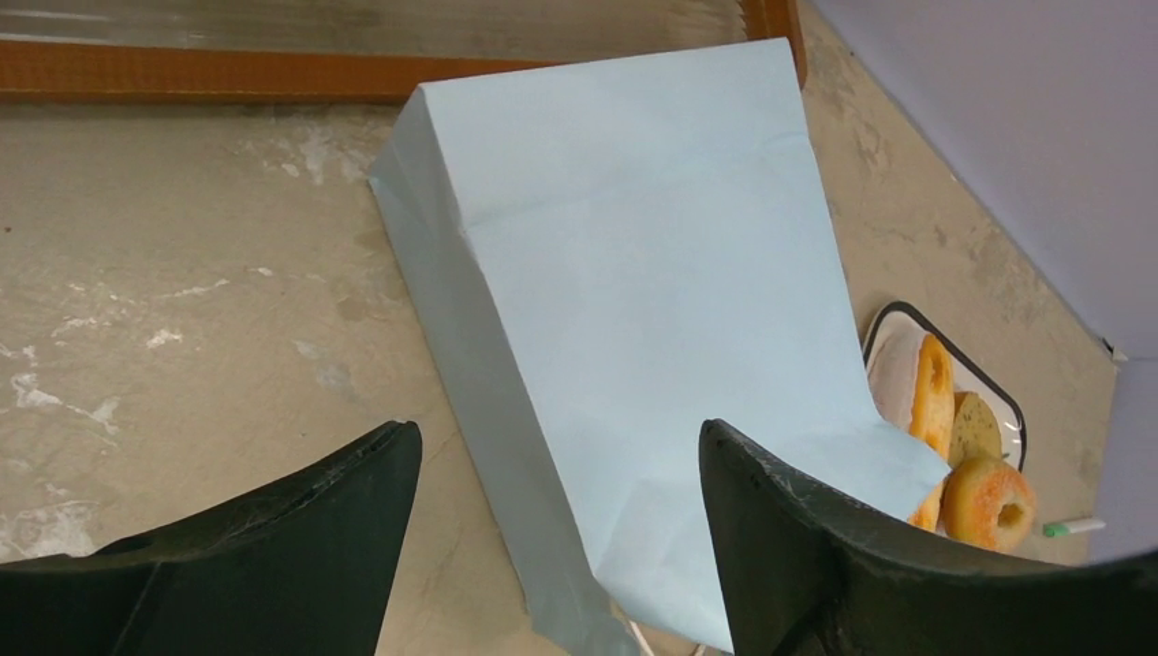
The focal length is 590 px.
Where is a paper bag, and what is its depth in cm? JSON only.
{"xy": [601, 194], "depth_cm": 24.7}
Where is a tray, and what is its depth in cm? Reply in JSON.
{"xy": [899, 317], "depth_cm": 50.0}
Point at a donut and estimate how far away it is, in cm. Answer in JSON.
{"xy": [990, 499], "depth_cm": 47.9}
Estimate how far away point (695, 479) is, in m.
0.27
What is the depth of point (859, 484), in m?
0.30
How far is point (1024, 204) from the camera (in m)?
0.61
